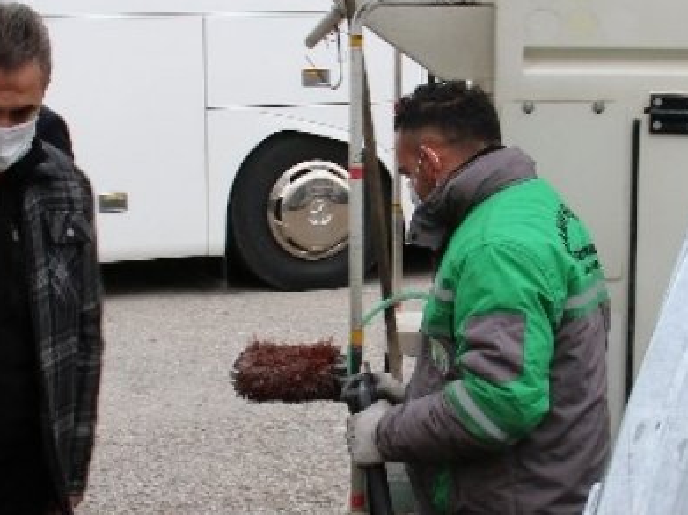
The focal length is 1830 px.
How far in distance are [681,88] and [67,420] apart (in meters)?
1.43

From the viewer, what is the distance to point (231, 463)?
7.86m

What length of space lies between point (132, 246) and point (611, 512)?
8.94 m

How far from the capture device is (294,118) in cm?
1130

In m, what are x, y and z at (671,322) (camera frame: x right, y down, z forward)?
(0.47, 0.09, 2.61)

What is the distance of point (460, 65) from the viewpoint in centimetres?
389

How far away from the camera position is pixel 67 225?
3.79 metres

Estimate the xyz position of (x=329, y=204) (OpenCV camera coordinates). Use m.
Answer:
(-0.08, -0.33, 11.42)

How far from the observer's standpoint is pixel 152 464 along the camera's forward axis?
7.82 m

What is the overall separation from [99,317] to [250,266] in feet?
25.3

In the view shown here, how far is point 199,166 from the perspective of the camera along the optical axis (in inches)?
442

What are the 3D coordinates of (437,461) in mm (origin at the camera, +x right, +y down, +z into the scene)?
(184, 402, 3597)

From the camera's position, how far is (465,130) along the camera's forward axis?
3658 millimetres

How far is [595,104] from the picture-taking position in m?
3.76

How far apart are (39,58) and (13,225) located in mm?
341

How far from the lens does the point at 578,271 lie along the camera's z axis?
354 centimetres
